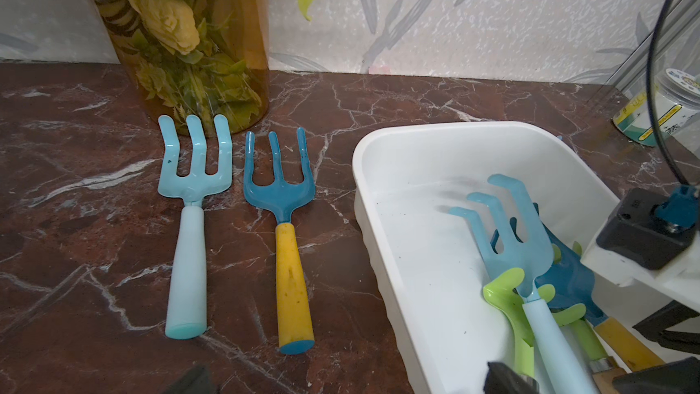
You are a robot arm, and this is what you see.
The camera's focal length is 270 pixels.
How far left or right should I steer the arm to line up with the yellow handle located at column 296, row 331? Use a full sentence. Measured sideways from the fingers, the position of the yellow handle located at column 296, row 331 is 37 mm to the left.
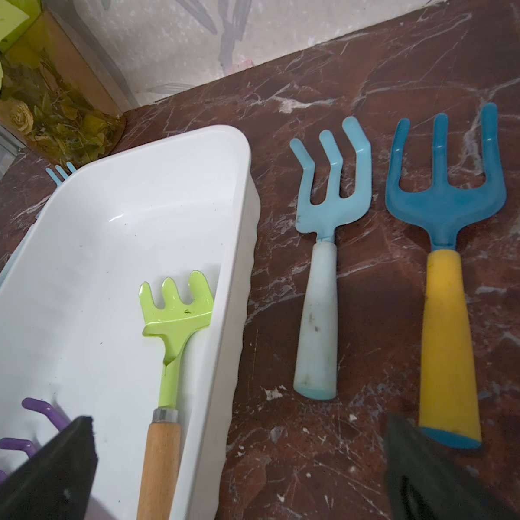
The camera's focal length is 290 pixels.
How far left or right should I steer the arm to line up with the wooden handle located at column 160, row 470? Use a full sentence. Measured sideways from the fingers, the position of the wooden handle located at column 160, row 470 is 50 mm to the left.
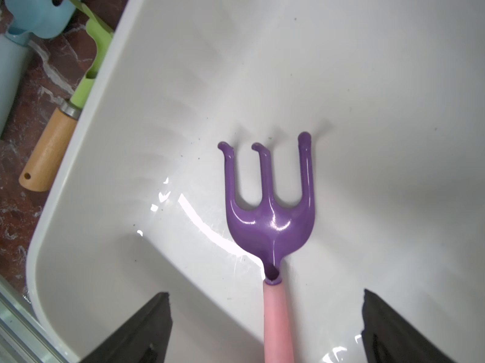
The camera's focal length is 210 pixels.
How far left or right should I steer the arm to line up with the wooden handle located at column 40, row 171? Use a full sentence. Measured sideways from the fingers, the position of the wooden handle located at column 40, row 171 is 207 mm to the left.
